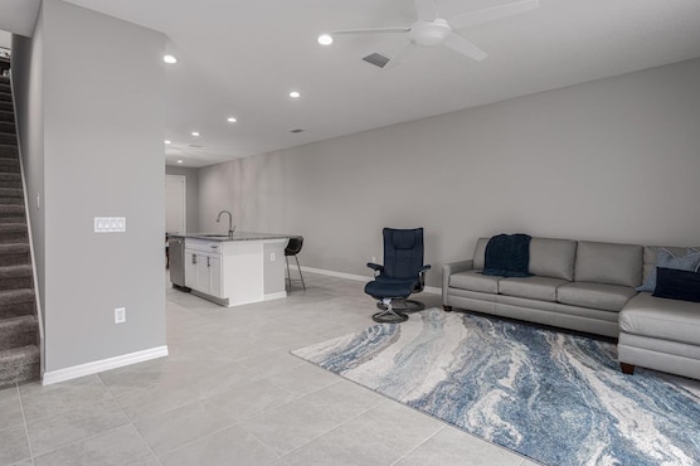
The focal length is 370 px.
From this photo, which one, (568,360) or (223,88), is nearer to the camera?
(568,360)

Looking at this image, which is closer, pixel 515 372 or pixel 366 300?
pixel 515 372

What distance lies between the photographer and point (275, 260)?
546 centimetres

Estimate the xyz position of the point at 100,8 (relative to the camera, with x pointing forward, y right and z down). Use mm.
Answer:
(2859, -1874, -1692)

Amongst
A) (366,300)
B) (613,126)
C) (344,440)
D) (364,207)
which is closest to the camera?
(344,440)

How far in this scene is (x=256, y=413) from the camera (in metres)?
2.29

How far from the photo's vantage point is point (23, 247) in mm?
3553

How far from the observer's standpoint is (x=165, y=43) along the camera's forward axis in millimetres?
3466

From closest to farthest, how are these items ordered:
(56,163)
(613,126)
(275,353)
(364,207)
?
1. (56,163)
2. (275,353)
3. (613,126)
4. (364,207)

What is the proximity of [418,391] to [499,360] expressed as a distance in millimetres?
916

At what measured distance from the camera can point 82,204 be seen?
2.84 meters

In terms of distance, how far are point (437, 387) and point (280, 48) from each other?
10.6 feet

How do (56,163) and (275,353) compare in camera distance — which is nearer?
(56,163)

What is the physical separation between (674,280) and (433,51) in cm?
290

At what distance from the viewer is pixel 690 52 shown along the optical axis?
136 inches

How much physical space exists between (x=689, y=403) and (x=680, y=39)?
9.98ft

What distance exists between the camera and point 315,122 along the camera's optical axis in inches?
245

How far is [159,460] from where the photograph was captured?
1863 millimetres

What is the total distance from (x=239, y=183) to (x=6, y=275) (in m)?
6.78

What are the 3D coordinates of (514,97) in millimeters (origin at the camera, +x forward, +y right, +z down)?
(4815, 2163, -1776)

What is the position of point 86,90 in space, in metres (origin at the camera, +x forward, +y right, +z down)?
(2.85, -1.97, -1.07)

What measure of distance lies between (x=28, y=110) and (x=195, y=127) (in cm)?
312

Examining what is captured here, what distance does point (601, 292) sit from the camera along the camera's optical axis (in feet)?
11.3
